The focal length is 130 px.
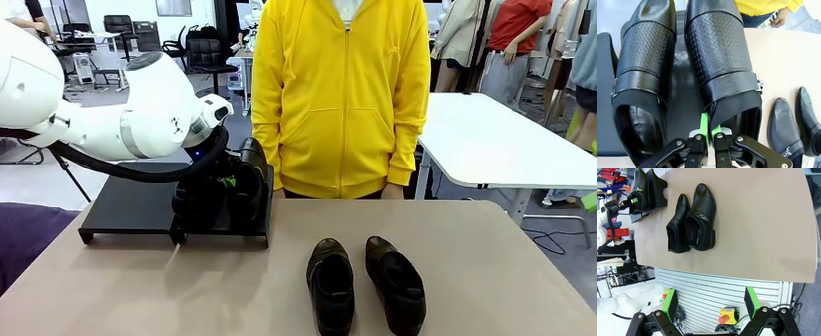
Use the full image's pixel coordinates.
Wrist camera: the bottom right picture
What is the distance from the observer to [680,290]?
869 mm

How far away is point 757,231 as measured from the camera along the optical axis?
1.252ft

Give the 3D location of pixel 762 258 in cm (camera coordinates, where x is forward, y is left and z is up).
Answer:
(38.0, -17.1, -1.2)

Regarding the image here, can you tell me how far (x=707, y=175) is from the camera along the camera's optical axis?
0.467m

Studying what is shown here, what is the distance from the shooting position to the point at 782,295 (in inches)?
18.10

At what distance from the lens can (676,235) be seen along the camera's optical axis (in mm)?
491

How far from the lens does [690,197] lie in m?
0.537

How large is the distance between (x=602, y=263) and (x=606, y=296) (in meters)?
0.958

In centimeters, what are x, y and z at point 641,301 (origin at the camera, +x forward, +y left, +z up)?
(80.1, 49.7, -34.7)

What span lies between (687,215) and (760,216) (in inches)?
9.72

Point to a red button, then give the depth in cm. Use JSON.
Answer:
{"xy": [722, 320], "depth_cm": 54.5}

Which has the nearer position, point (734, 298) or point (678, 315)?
point (734, 298)

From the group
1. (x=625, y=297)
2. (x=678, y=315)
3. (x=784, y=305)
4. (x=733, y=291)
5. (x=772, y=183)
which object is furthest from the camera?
(x=678, y=315)

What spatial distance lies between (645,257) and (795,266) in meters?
0.926

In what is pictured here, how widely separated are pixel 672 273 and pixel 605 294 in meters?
0.706

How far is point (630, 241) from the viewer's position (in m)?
1.897

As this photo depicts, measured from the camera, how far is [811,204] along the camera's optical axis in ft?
0.854

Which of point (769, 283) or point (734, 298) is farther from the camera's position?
point (734, 298)
